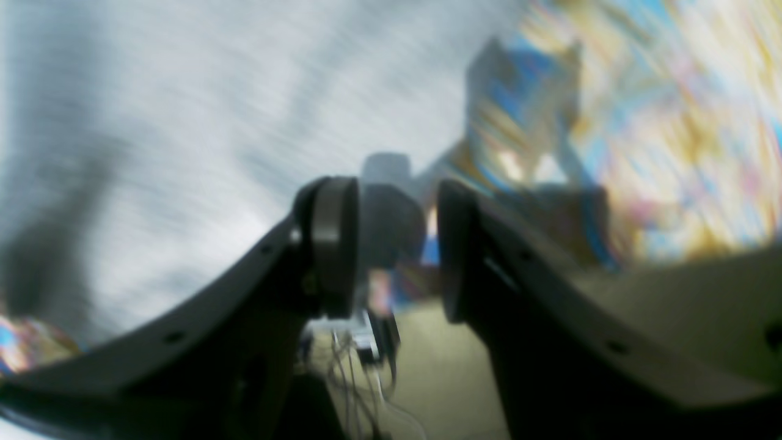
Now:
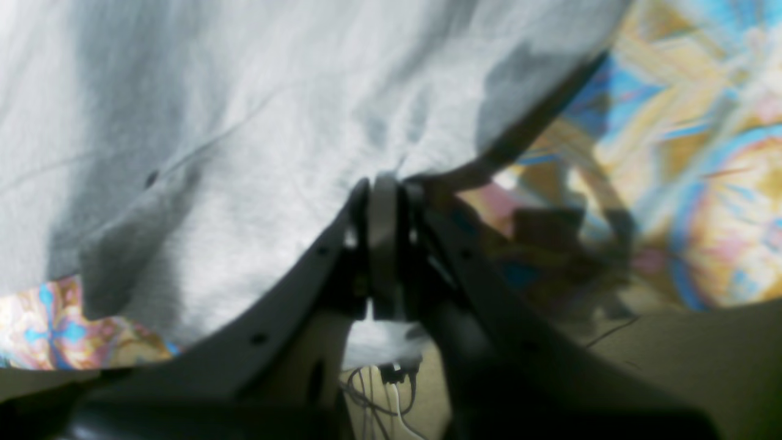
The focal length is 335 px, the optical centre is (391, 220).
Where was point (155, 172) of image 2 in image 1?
[66, 169]
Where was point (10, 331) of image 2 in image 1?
out of view
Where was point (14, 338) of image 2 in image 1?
out of view
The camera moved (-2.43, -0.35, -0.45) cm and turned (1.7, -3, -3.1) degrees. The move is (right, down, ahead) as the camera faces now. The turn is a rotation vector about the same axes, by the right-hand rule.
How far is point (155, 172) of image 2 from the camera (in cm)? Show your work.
Same point in image 1: (66, 169)
Lens distortion: small
Without the rotation = (66, 169) rotated by (-1.7, 3, 3.1) degrees = (103, 165)
Parallax in x = 103 − 155 = -52 px
Pixels from centre = 103 − 391 = -288 px
Depth = (focal length × move right − pixels from centre × move ahead) / parallax = (335 × (-2.43) − (-288) × (-0.45)) / (-52) = (-814.05 − 129.6) / (-52) = -943.65 / (-52) = 18.1 cm
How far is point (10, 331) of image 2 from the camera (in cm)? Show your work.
Same point in image 1: out of view, so can't triangulate
Estimated depth ≈ 19.5 cm
